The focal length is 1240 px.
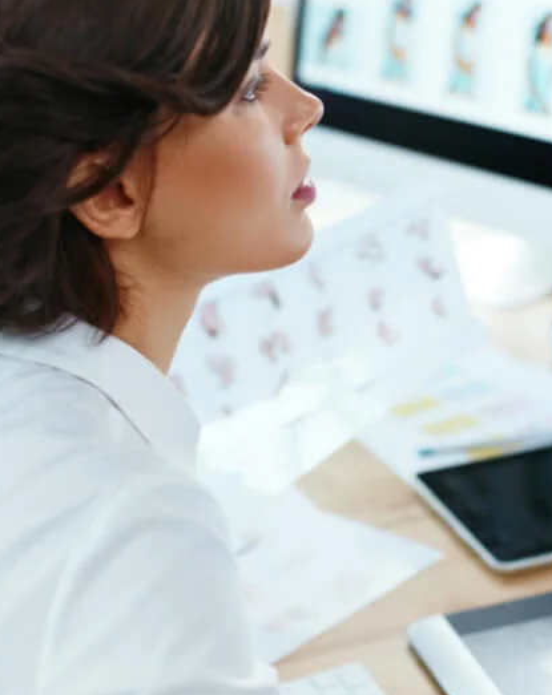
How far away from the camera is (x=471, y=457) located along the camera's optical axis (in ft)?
3.78

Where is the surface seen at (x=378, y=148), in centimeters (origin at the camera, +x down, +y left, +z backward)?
(-23, -12, -146)

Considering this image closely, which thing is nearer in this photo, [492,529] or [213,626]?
[213,626]

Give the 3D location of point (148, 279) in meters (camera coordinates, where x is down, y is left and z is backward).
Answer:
(-0.04, 0.07, -0.73)

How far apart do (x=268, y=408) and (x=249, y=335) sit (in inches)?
2.8

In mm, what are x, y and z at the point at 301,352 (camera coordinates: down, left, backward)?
(5, -24, -1208)

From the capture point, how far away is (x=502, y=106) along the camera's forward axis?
1.32 metres

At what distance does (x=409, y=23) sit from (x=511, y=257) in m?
0.34

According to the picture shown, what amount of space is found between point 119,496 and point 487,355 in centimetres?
83

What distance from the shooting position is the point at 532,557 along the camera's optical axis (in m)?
0.98

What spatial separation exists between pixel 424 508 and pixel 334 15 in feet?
2.18

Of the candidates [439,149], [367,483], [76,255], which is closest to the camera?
[76,255]

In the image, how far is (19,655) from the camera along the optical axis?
0.57 m

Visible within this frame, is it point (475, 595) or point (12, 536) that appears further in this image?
point (475, 595)

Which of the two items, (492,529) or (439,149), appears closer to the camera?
(492,529)

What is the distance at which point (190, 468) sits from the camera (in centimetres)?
74

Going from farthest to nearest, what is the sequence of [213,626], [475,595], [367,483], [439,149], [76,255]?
[439,149], [367,483], [475,595], [76,255], [213,626]

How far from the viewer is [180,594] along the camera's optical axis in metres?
0.56

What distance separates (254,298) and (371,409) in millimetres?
159

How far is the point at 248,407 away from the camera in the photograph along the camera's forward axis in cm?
118

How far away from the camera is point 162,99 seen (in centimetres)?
61

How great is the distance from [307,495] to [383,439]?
0.12 metres

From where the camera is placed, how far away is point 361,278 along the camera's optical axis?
1254 millimetres
